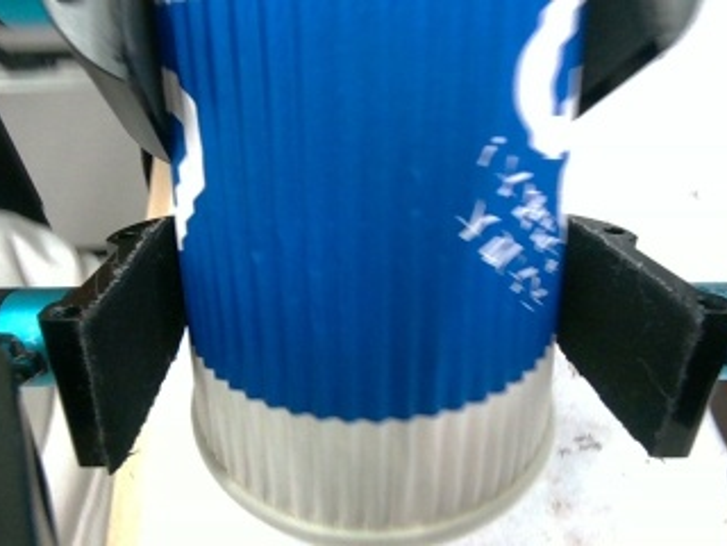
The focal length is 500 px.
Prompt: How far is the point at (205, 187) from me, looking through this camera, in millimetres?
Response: ~73 mm.

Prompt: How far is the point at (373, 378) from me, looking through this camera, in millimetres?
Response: ~77 mm.

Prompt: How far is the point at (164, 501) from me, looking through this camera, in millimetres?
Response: ~166 mm.

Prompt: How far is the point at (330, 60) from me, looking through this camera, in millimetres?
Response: ~61 mm.

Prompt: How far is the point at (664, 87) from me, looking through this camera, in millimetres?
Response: ~301 mm.

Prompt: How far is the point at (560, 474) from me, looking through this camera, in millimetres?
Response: ~179 mm.

